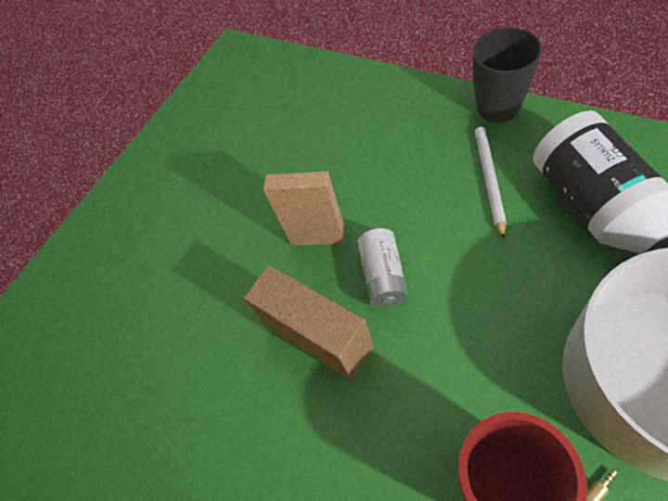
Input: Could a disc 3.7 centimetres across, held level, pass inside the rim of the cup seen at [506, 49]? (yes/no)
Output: yes
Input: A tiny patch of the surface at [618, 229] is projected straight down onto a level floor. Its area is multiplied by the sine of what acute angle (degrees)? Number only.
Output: 19
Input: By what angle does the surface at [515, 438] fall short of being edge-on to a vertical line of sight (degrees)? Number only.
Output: 5
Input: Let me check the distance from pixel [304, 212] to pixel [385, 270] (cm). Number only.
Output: 8.5
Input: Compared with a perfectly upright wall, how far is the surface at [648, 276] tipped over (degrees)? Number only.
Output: 2
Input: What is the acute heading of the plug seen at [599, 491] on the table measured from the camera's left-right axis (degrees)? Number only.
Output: 42
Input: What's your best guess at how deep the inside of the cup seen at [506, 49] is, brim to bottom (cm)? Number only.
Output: 6.9
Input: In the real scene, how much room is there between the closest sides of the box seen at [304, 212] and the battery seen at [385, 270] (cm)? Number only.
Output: 1.7
